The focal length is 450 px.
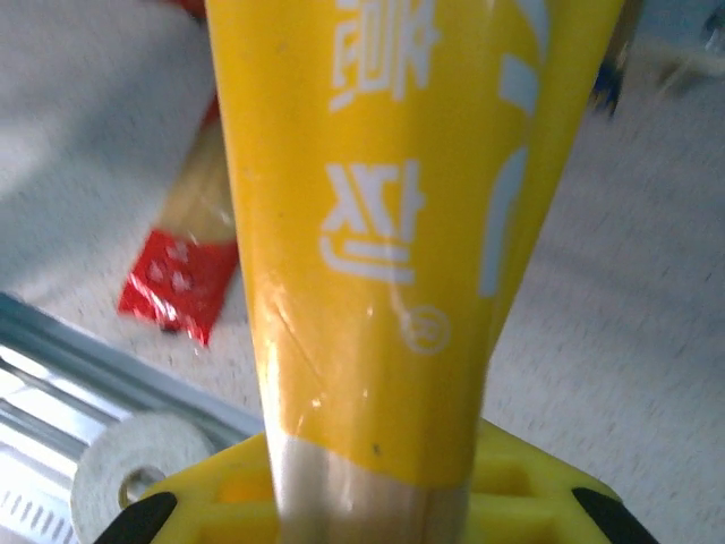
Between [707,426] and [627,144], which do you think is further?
[627,144]

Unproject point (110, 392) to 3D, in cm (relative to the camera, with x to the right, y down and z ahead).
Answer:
(-21.9, 10.0, 37.9)

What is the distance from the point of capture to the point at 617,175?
37.0cm

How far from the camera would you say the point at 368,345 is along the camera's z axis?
53 millimetres

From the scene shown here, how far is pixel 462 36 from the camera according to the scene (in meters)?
0.046

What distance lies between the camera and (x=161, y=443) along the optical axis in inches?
14.04

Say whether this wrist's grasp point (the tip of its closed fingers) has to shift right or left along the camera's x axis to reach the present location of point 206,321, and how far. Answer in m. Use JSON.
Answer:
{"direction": "left", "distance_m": 0.131}

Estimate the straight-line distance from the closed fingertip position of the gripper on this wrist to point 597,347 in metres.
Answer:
0.318

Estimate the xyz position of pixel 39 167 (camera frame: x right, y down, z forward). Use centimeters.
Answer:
(-30.9, -10.4, 41.7)

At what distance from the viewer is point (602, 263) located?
0.361 meters

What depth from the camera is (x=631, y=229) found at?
14.28 inches

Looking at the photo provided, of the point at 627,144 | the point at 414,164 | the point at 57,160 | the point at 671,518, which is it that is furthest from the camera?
the point at 57,160

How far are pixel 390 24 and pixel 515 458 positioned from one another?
0.209 ft

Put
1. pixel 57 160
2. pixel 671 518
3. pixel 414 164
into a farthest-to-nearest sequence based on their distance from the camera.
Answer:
pixel 57 160
pixel 671 518
pixel 414 164

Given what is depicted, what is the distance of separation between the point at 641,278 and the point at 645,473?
0.151 metres

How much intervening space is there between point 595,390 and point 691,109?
25.2 cm

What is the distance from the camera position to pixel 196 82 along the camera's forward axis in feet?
1.365

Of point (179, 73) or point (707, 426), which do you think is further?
point (179, 73)

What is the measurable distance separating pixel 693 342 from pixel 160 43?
0.541 metres

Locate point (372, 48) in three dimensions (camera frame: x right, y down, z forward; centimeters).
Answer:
(0.1, -2.5, 4.7)

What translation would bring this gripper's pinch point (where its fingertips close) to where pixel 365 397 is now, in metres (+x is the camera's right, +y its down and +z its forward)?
(-0.001, -0.020, -0.039)

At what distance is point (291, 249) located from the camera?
0.056m

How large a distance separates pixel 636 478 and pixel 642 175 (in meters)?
0.243

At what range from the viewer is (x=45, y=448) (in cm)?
37.6

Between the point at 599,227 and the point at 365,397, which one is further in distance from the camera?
the point at 599,227

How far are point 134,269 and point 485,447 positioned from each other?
0.365 m

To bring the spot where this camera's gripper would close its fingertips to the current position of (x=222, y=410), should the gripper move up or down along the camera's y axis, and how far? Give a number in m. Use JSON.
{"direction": "down", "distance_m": 0.077}
